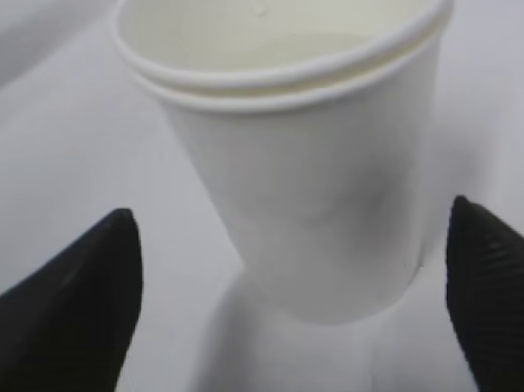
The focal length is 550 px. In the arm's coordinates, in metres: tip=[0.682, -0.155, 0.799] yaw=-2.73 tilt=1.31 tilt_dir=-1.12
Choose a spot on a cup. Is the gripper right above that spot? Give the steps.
Cup: at (296, 154)
Spot straight below the gripper: (293, 236)
Offset right in the image: about 0.004 m
Offset up in the image: about 0.002 m
Image right, in the arm's axes = (cos(yaw), sin(yaw)) = (cos(-2.73), sin(-2.73)) = (-0.916, -0.400)
Image up, in the arm's axes = (-sin(yaw), cos(yaw)) = (0.400, -0.916)
Move = offset right * image right + offset up * image up = 0.004 * (-0.916, -0.400) + 0.002 * (0.400, -0.916) = (-0.003, -0.003) m
Target = tip + move = (0.682, -0.155) + (-0.003, -0.003) = (0.679, -0.158) m
Distance to move = sqrt((-0.003)^2 + (-0.003)^2) = 0.004 m
Lined up (within 0.02 m)? 0.004 < 0.02, so yes
